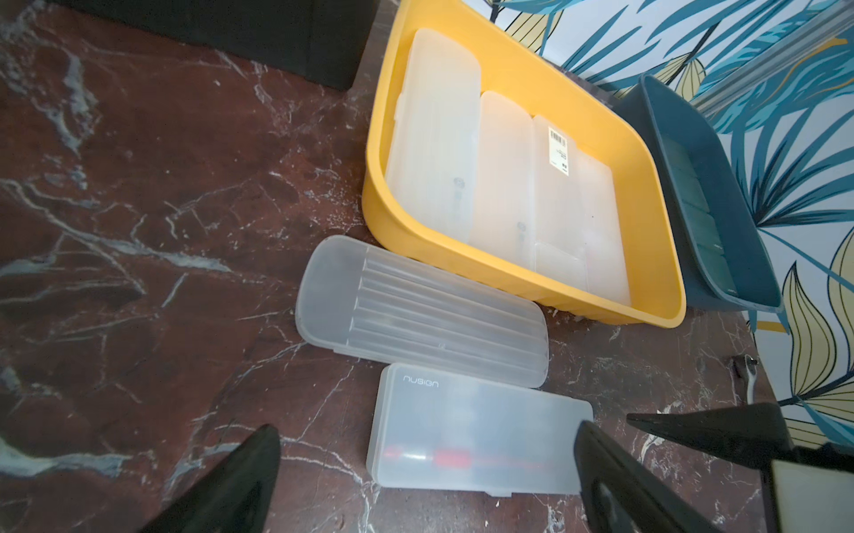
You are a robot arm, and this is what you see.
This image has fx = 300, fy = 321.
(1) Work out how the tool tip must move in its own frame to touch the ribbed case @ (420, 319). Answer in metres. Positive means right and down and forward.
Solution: [-0.004, 0.052, 0.127]
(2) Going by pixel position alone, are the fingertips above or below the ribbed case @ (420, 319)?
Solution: Below.
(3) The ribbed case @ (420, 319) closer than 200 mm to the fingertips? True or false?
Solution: True.
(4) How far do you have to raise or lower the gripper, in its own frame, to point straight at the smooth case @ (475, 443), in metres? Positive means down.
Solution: 0.119
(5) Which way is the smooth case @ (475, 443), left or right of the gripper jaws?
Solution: right
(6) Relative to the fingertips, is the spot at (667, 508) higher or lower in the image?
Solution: Lower.
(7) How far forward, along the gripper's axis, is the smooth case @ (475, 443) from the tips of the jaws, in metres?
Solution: 0.077
